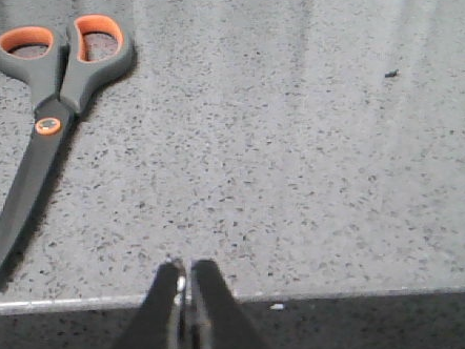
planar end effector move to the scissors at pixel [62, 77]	left: 6.2 centimeters, up: 1.7 centimeters
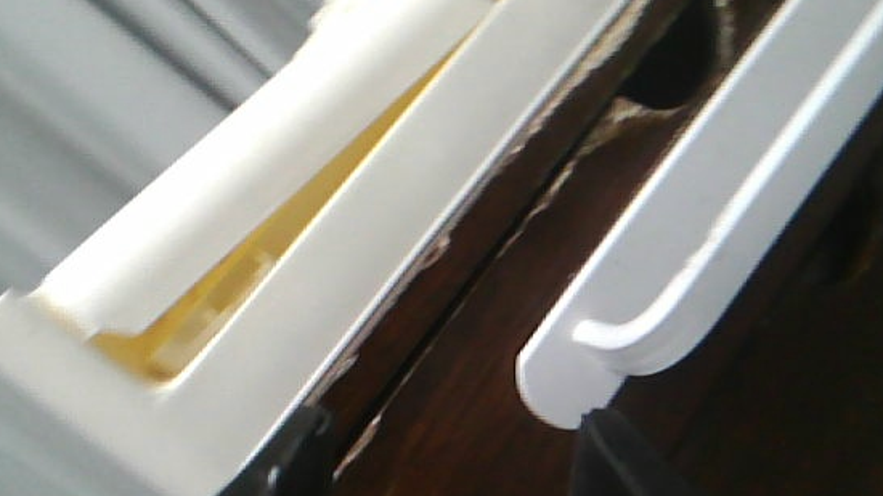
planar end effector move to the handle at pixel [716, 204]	right: 7.6 centimeters, up: 0.3 centimeters
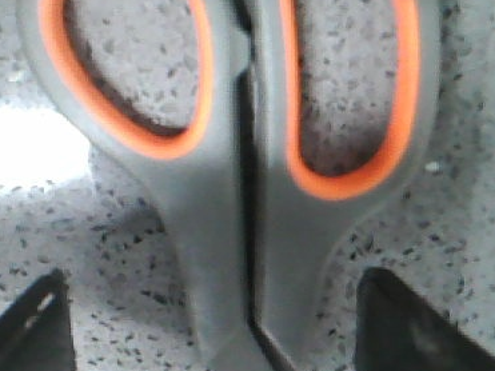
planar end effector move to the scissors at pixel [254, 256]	right: 0.8 centimeters, up: 0.2 centimeters
